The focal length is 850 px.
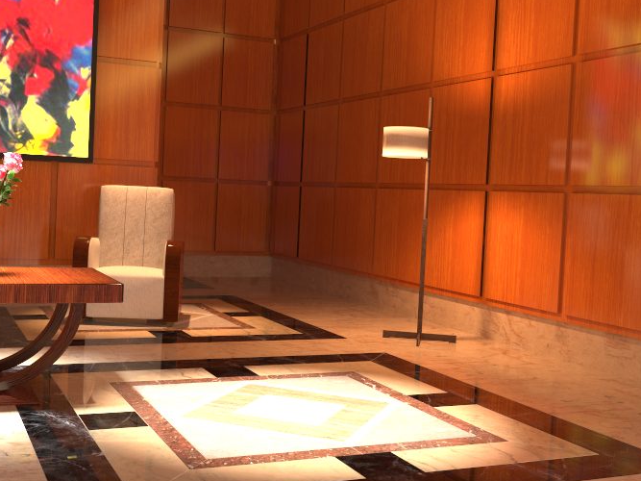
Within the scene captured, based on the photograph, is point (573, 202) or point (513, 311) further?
point (513, 311)

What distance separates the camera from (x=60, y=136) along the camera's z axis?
6424 millimetres

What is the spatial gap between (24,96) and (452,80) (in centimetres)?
324

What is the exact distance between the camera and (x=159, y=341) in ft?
17.5

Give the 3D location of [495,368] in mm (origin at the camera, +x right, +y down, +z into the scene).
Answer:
(1014, 745, 5017)

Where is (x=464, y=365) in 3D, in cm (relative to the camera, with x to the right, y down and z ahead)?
(85, 73, 508)

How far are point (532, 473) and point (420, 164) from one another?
403 cm

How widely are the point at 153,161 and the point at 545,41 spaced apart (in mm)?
3145

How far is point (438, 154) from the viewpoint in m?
6.63

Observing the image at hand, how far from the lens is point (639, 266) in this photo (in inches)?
190

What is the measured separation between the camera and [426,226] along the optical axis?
5.83 metres

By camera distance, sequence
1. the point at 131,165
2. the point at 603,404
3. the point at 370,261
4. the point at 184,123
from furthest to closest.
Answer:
1. the point at 184,123
2. the point at 370,261
3. the point at 131,165
4. the point at 603,404

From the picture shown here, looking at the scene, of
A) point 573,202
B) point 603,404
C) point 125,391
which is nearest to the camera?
point 125,391

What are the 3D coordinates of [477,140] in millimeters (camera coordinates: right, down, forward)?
(1128, -719, 6185)

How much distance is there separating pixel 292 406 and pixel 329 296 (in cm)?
428

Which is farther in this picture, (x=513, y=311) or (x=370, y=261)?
(x=370, y=261)

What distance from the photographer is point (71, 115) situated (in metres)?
6.45

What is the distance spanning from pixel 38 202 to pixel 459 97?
10.8 feet

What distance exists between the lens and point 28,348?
158 inches

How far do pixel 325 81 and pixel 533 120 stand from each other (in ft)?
10.6

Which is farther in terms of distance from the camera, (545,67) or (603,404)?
(545,67)

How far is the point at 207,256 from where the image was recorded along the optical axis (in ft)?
30.9

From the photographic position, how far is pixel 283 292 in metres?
8.27
